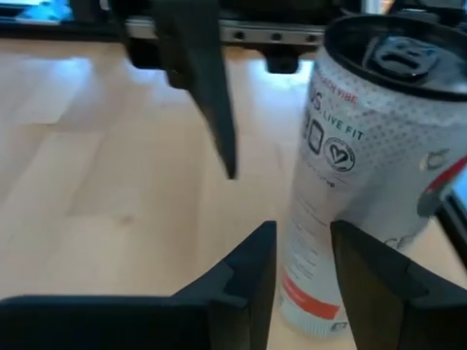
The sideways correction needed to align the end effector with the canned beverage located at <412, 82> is 0.027 m to the right.
